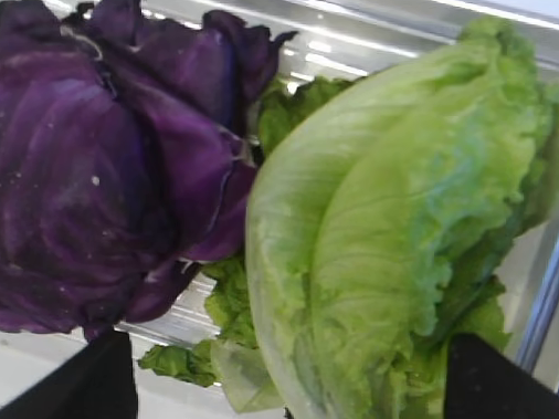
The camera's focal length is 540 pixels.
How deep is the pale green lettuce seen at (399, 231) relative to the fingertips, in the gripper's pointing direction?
1.1 cm.

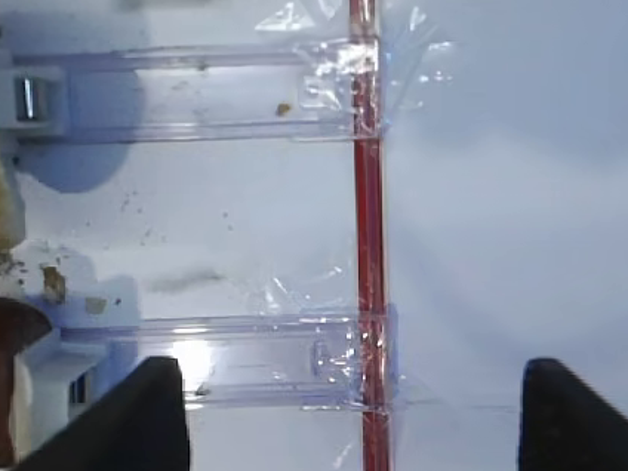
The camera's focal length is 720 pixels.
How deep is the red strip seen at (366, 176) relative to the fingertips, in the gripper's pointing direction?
17.0 cm.

